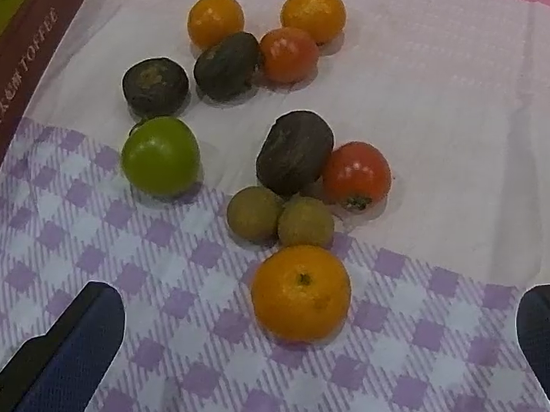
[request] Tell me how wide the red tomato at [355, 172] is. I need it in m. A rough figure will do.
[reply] 0.03 m
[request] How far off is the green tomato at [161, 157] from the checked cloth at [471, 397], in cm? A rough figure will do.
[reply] 17 cm
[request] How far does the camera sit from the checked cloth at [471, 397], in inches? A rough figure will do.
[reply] 6 in
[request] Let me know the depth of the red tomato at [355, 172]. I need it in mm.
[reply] 202 mm
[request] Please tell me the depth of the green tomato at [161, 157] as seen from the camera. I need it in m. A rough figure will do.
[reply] 0.20 m
